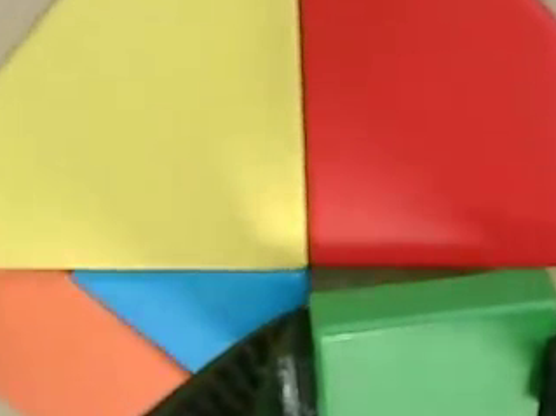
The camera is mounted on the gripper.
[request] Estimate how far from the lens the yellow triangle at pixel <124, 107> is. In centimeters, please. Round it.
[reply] 11
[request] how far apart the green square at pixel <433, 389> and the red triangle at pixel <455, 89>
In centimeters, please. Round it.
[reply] 4
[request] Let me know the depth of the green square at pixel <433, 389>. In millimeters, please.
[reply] 110
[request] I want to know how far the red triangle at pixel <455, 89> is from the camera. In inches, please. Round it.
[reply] 4
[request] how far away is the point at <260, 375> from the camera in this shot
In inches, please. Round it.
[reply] 4
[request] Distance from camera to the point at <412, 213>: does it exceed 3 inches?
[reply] yes
